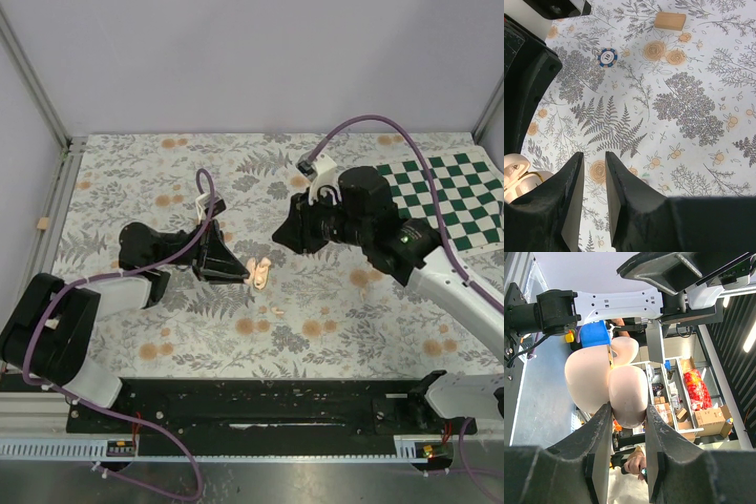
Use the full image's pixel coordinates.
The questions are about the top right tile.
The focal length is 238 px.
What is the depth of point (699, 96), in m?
0.38
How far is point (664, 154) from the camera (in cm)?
38.4
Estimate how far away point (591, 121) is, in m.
0.45
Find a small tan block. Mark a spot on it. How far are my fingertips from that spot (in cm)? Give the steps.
Where the fingertips would meet: at (594, 156), depth ≈ 14.9 cm
Small tan block: at (670, 20), depth ≈ 41.9 cm
Ahead = object depth − fingertip depth = 41.9 − 14.9 = 27.0 cm
Right of the fingertips ≈ 13.4 cm
Down from the fingertips ≈ -20.9 cm
Distance = √(ahead² + right² + down²) = √(27.0² + 13.4² + (-20.9)²) = 36.7 cm
